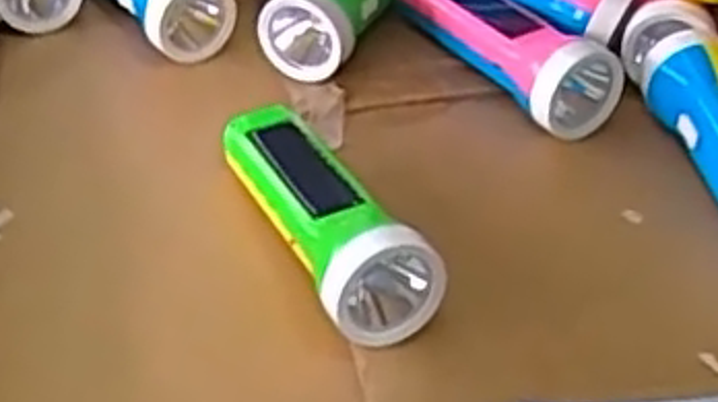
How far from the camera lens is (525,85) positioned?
668mm

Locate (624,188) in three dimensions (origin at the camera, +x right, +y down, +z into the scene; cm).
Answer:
(14.0, -0.7, 63.9)

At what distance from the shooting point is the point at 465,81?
0.690m

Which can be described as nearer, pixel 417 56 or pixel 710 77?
pixel 710 77

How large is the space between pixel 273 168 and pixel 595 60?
0.183 m

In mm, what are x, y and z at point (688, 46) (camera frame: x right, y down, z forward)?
(180, -84, 657)

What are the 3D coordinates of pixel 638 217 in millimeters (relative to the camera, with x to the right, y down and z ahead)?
(146, 9, 630)

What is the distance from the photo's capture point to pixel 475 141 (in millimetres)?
675

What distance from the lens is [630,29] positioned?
2.325ft

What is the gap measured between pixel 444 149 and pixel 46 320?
0.781 feet

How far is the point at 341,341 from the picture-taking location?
554mm

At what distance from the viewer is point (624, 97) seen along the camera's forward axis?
0.667 m

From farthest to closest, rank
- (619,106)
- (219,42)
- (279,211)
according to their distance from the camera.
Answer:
(219,42)
(619,106)
(279,211)

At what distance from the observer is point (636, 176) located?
25.18 inches

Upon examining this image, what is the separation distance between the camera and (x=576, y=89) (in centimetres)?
65.4

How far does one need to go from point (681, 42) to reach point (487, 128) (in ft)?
0.384

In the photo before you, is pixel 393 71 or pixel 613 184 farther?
pixel 393 71

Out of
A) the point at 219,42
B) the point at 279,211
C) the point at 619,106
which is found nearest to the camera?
the point at 279,211

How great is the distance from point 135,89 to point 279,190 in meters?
0.164

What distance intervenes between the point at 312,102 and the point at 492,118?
10.5cm

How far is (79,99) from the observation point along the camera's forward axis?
0.729 m

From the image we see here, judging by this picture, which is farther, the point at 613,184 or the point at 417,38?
the point at 417,38

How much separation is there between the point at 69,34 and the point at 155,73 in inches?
3.12
